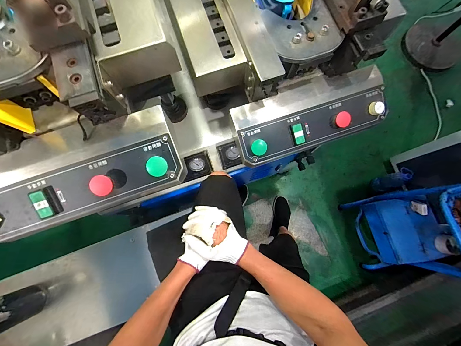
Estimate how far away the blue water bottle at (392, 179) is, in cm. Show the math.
Edges: (372, 189), (413, 173)
Actual size ≈ 28.0 cm
Size in the image = sqrt((413 - 372)^2 + (189 - 173)^2) = 44 px
Focal length ≈ 210 px
Distance = focal length * actual size / size in the image = 210 * 28.0 / 44 = 133.6 cm
